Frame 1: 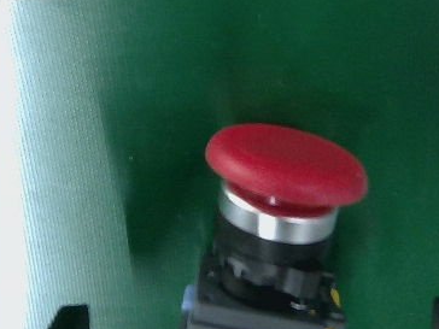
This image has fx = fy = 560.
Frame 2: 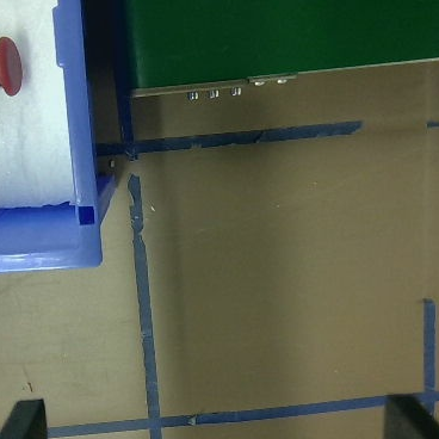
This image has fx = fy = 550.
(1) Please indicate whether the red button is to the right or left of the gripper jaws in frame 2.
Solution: Left
